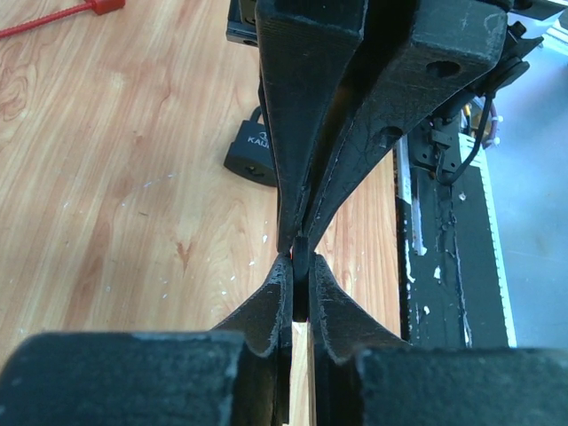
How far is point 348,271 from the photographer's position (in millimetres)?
357

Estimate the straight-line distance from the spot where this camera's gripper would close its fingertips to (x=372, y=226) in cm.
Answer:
25.1

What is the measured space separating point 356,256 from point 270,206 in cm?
9.5

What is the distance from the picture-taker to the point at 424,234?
1.326 feet

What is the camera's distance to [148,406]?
31 millimetres

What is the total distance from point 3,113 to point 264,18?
33.1 centimetres

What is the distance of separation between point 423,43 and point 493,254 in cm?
40.7

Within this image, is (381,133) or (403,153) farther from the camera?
(403,153)

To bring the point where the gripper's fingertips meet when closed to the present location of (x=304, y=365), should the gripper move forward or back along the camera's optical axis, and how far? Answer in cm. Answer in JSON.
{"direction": "back", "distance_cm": 5.4}

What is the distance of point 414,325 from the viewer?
35.6 centimetres

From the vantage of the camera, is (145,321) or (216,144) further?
(216,144)

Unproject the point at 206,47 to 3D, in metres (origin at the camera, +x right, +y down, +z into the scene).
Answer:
(-0.082, -0.176, 0.414)

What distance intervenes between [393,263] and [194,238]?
7.59 inches

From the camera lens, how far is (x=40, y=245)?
0.288m

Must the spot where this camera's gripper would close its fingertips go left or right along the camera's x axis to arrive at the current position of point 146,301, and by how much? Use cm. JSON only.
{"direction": "left", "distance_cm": 11.0}

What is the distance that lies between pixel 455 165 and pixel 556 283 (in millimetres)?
185

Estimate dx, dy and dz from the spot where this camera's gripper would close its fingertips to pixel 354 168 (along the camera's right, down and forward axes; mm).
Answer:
(17, -34, -21)

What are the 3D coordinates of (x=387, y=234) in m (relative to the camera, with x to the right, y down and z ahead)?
(0.106, 0.022, 0.388)

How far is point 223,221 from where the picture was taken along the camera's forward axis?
339 millimetres

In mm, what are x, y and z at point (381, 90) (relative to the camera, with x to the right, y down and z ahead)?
(25, -31, 95)

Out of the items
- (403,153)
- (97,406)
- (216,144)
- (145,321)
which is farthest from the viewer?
(403,153)

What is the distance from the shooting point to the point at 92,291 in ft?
0.938

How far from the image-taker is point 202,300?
0.307 meters

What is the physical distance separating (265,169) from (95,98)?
164 millimetres

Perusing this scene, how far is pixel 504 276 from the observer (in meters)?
0.413

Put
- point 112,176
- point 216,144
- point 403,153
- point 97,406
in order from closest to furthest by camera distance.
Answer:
point 97,406 < point 112,176 < point 216,144 < point 403,153

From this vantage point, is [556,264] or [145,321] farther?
[556,264]
